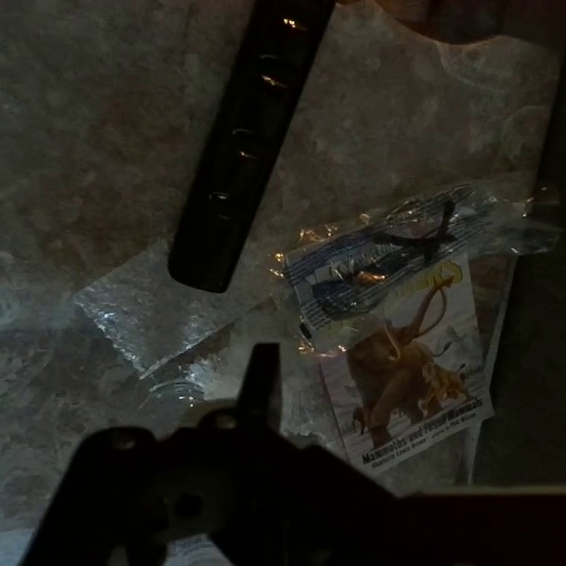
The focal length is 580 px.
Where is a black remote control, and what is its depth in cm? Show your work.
Location: (286, 26)
Edge pixels: (214, 125), (279, 149)
Apparent span = sqrt((279 - 214)^2 + (149 - 125)^2) = 69 px
Physical span ≈ 4.6 cm
Depth = focal length * physical span / apparent span = 580 * 4.6 / 69 = 38.7 cm
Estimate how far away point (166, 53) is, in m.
0.373
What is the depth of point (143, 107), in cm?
38.0
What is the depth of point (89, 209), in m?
0.392
